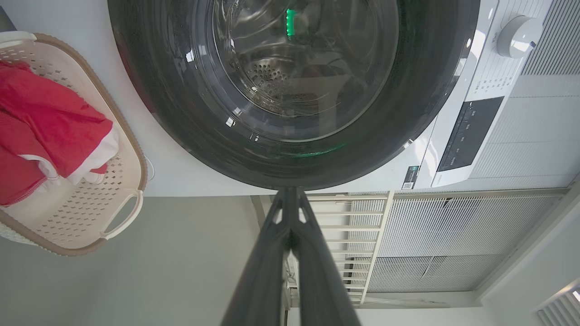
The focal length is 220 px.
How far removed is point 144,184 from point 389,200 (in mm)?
1636

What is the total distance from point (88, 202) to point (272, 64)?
451 millimetres

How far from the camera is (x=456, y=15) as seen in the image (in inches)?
10.39

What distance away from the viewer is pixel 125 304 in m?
0.564

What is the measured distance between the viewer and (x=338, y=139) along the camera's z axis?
409mm

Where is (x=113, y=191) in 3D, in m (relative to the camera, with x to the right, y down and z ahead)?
(-0.374, 0.033, 0.446)

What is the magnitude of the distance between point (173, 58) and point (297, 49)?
20.0 cm

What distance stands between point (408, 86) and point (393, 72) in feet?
0.107

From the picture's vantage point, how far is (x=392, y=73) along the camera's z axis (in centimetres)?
34.2

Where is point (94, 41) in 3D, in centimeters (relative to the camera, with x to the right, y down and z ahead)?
(-32.3, -21.9, 33.4)

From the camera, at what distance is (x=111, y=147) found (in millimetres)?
393

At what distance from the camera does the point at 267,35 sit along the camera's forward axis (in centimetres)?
37.1

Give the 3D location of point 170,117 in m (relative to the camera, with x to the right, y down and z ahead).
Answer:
(-0.210, -0.100, 0.371)

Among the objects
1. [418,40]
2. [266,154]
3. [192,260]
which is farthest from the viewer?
[192,260]

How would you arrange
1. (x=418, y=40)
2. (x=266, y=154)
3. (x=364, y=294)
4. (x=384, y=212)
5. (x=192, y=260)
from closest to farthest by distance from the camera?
1. (x=418, y=40)
2. (x=266, y=154)
3. (x=192, y=260)
4. (x=384, y=212)
5. (x=364, y=294)

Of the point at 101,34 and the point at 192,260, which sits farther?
the point at 192,260

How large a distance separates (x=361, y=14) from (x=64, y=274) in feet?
2.397

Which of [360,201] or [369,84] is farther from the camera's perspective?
[360,201]

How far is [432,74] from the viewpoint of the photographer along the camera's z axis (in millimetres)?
313

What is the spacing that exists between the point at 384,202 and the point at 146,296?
1.670 meters

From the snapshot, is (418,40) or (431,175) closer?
(418,40)

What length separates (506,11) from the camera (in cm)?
30.2

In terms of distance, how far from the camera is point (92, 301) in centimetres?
47.2
